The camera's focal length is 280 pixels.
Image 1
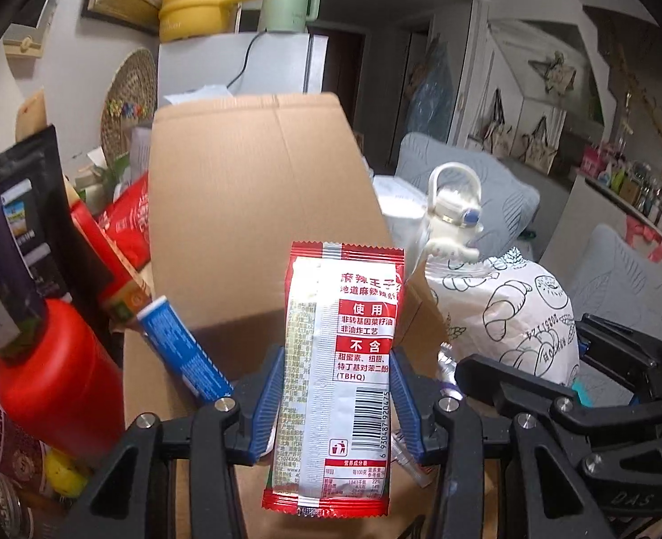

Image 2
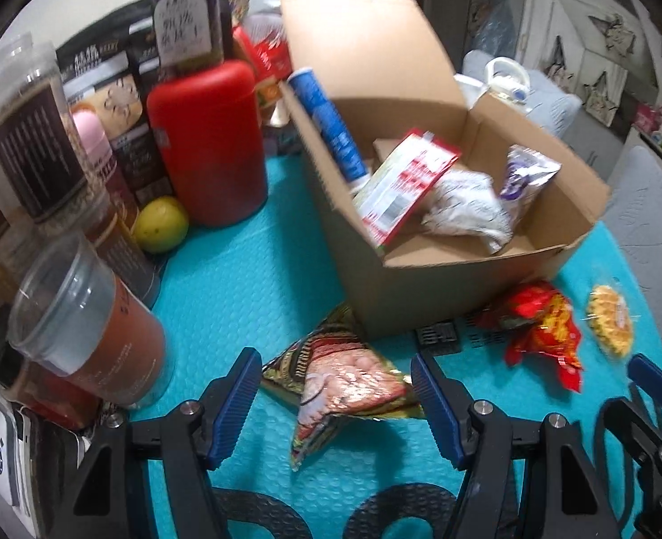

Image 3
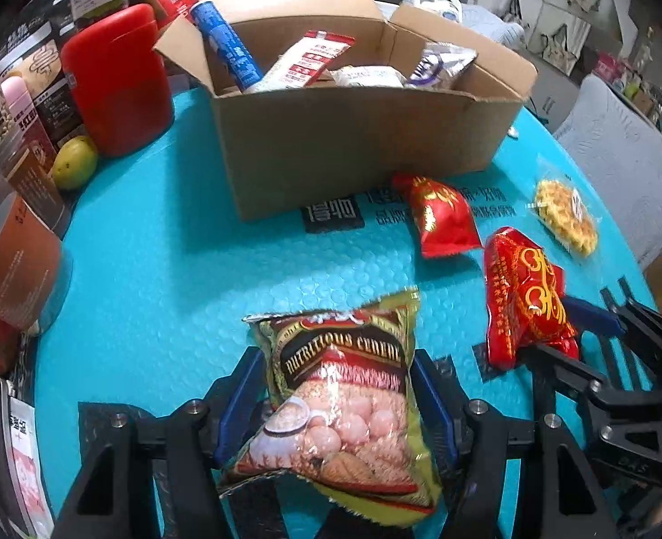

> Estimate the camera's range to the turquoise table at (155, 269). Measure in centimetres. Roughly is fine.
Approx. 14 cm.
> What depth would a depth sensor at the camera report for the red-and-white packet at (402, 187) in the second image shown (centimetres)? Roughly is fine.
Approx. 22 cm.
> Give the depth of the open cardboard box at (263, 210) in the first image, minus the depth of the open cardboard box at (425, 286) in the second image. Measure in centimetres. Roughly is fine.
9 cm.
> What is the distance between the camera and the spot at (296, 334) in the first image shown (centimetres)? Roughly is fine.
Approx. 12 cm.
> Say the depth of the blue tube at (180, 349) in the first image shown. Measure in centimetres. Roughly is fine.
Approx. 16 cm.
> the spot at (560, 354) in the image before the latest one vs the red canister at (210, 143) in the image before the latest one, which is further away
The red canister at (210, 143) in the image before the latest one.
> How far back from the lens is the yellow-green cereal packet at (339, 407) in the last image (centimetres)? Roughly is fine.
Approx. 7 cm.
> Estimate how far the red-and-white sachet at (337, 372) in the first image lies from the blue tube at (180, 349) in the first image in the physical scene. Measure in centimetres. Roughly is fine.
Approx. 12 cm.
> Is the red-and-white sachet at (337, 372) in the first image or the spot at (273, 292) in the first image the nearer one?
The red-and-white sachet at (337, 372) in the first image.
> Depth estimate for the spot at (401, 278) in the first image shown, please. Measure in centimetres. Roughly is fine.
Approx. 13 cm.
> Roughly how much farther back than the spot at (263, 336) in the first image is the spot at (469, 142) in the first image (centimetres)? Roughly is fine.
Approx. 133 cm.
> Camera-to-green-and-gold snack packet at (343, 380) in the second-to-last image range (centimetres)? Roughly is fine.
Approx. 12 cm.
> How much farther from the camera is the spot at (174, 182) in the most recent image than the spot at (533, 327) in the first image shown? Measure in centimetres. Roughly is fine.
10 cm.
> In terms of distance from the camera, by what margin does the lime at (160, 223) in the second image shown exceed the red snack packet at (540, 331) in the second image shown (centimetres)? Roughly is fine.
Approx. 6 cm.
